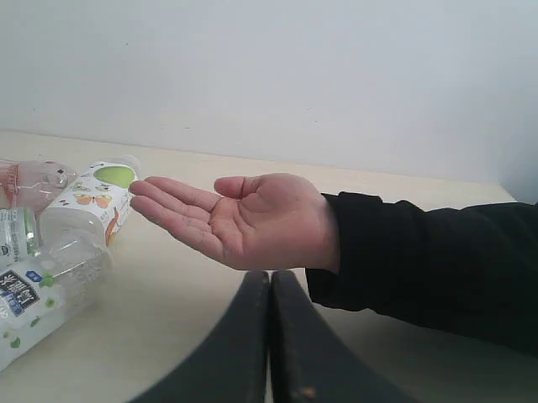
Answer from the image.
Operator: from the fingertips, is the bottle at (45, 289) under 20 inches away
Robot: yes
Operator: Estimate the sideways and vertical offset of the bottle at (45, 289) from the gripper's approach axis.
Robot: 6.5 inches to the left, 4.2 inches down
